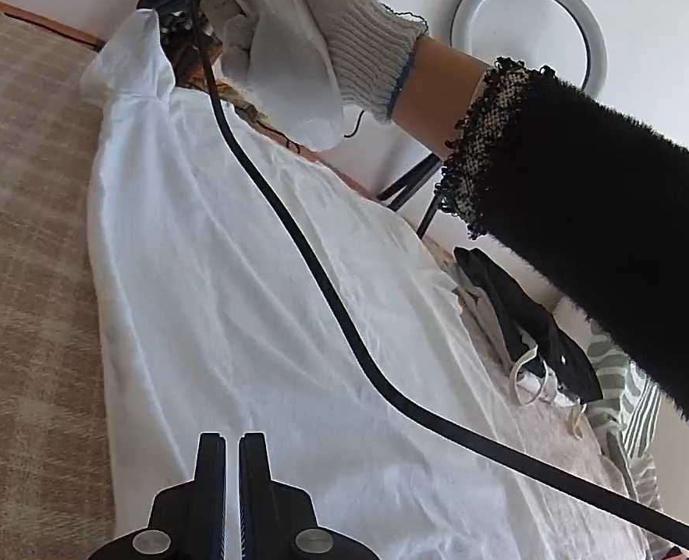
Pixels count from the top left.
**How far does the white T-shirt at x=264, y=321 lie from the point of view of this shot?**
~26 centimetres

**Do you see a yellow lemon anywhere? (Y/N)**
N

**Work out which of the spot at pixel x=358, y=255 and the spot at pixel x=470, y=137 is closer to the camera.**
the spot at pixel x=470, y=137

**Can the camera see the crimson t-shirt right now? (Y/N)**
N

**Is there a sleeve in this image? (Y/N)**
Y

